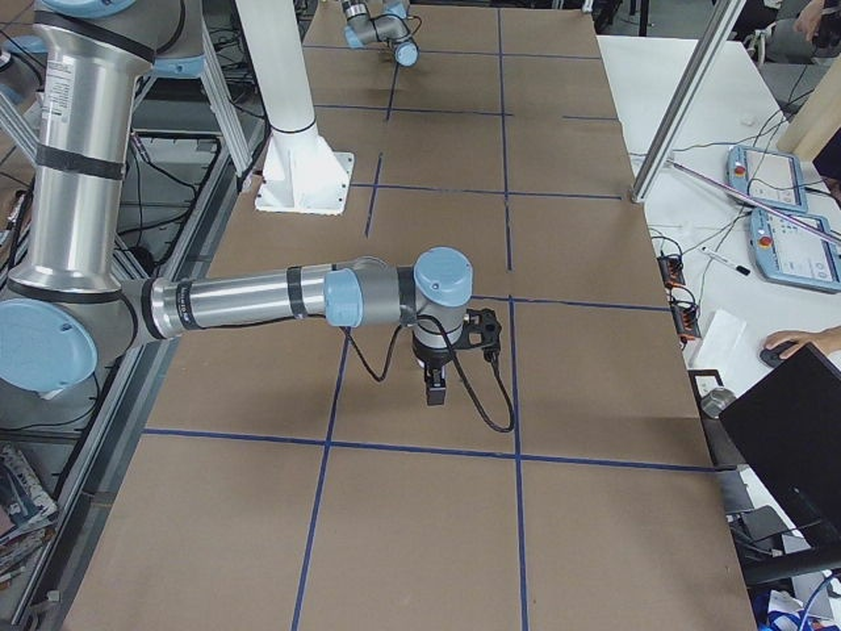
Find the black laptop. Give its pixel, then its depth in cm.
(785, 429), 83.9 cm
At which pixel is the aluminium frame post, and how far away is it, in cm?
(716, 30), 102.9 cm
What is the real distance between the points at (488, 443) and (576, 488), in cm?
19.2
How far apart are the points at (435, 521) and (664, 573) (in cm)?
42.5
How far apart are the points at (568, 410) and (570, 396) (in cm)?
3.8
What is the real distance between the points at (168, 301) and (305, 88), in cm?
73.1
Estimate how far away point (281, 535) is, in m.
0.924
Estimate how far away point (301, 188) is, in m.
1.397
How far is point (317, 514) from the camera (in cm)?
94.3
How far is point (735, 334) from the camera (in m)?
1.287
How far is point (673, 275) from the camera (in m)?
1.377
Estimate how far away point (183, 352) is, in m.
1.148
